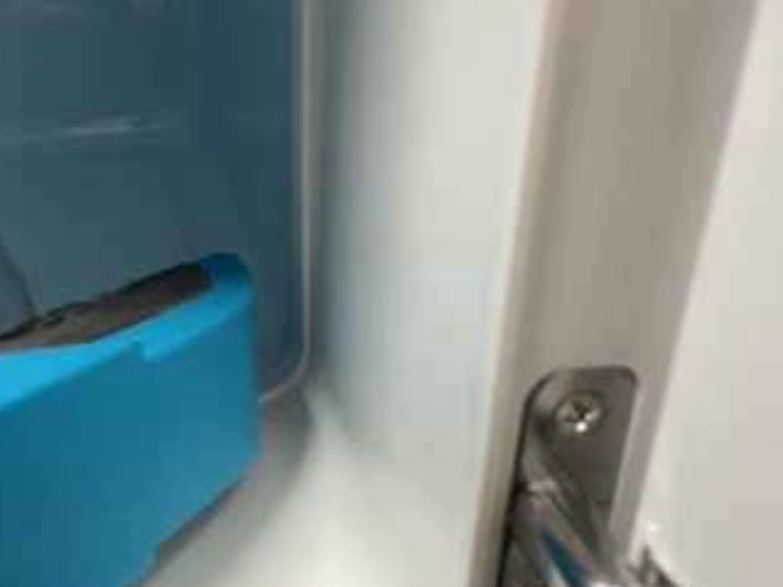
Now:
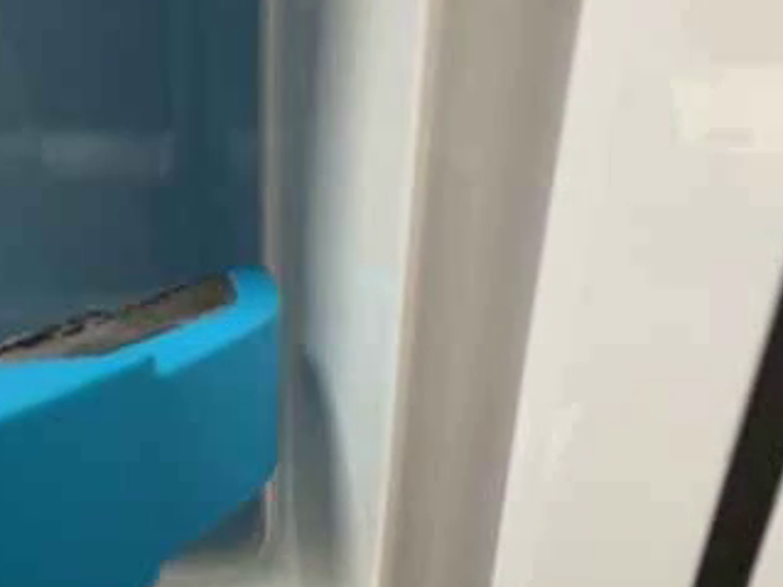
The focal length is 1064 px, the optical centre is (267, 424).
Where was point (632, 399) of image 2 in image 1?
out of view
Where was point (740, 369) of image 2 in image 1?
out of view
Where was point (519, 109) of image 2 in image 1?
out of view
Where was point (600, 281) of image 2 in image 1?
out of view
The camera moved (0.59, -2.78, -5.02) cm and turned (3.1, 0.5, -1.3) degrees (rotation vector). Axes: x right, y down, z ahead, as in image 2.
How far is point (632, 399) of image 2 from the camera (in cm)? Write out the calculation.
In image 1: out of view, so can't triangulate
Depth ≈ 11.6 cm
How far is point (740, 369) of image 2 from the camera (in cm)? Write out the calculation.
In image 1: out of view, so can't triangulate
Depth ≈ 10.3 cm
